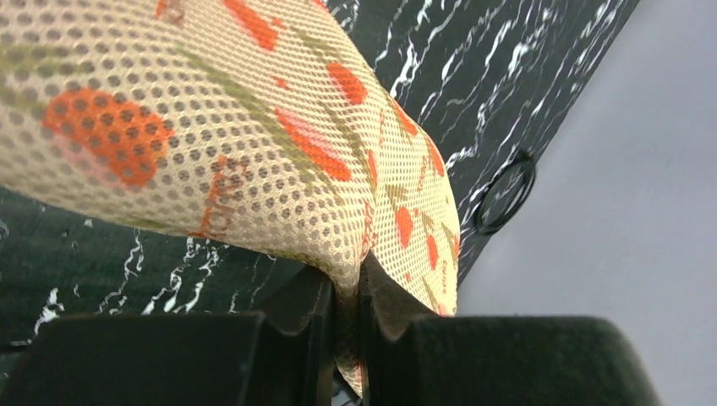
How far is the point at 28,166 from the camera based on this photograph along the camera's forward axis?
0.074m

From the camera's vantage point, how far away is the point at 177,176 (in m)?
0.084

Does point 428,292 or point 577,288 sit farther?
point 577,288

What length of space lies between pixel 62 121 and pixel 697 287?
70.5cm

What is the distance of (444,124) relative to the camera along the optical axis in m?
0.420

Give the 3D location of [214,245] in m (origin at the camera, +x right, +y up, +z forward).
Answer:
(-0.114, -0.032, 0.303)

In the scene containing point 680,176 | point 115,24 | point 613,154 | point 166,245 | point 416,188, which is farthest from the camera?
point 613,154

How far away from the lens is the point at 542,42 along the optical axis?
467 millimetres

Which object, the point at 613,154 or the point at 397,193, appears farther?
the point at 613,154

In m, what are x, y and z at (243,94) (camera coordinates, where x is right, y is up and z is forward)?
(-0.028, 0.029, 0.094)

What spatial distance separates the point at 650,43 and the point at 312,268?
0.776m

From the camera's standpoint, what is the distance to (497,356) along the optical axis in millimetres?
31

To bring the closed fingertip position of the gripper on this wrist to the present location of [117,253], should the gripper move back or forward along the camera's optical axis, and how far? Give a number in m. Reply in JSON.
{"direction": "forward", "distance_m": 0.106}

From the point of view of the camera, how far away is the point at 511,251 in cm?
67.6

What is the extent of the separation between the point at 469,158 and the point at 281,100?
0.423 metres

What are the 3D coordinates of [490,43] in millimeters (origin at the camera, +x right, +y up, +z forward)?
(155, 182, 405)

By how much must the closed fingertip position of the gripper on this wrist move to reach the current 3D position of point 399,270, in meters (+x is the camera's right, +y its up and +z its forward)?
(0.026, -0.014, 0.032)

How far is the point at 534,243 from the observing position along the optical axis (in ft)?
2.143

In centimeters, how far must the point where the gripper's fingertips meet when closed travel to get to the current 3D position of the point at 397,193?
4.4

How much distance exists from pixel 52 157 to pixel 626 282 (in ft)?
2.280

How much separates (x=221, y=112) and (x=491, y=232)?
0.616 metres

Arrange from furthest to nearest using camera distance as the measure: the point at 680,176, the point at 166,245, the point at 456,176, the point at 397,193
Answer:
the point at 680,176 → the point at 456,176 → the point at 166,245 → the point at 397,193

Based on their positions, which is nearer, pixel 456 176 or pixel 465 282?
pixel 456 176

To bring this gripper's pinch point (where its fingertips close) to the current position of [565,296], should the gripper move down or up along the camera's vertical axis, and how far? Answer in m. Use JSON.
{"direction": "down", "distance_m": 0.132}

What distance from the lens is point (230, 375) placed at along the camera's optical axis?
3.0 cm

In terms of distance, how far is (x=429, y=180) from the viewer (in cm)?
21.6

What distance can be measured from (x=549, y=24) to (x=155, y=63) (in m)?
0.519
